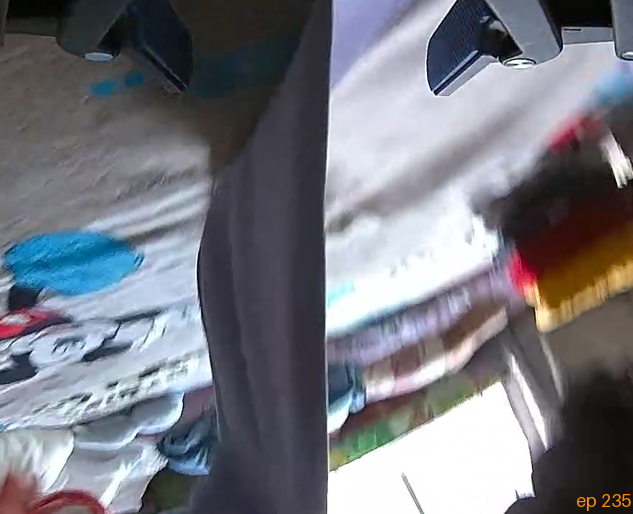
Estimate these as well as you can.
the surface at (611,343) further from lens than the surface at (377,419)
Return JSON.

{"value": true}

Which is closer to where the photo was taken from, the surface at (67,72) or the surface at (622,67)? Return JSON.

{"value": "surface at (67,72)"}

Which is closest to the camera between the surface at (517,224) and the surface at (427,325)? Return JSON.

{"value": "surface at (517,224)"}

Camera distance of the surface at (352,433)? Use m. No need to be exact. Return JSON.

{"value_m": 1.8}

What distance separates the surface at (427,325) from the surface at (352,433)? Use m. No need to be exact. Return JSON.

{"value_m": 0.5}

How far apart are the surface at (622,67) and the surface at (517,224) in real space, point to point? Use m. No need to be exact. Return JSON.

{"value_m": 0.3}

